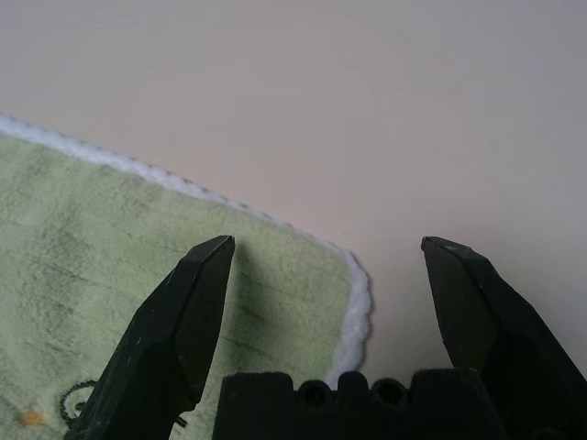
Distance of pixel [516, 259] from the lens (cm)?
The camera is 13.1 cm from pixel [516, 259].

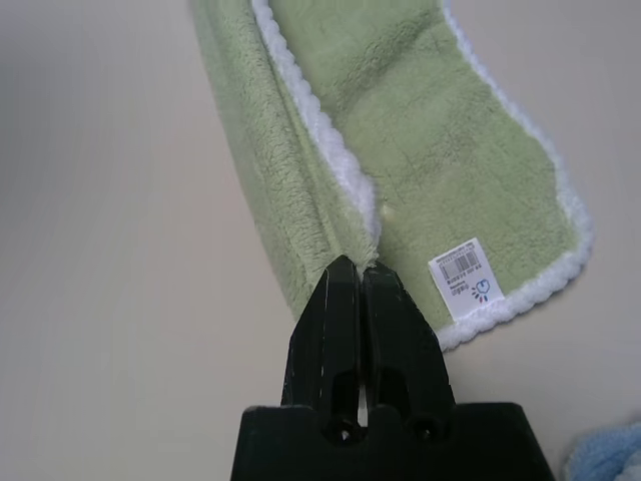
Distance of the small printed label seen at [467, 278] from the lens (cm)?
The camera is 17.3 cm from the small printed label seen at [467, 278].

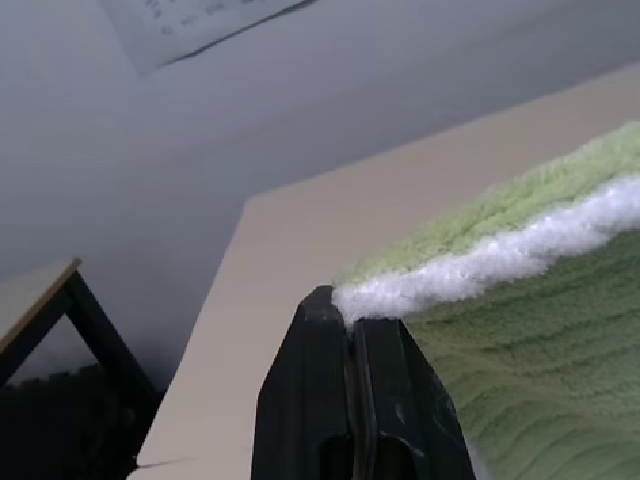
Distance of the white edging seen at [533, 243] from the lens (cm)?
The camera is 9.6 cm from the white edging seen at [533, 243].

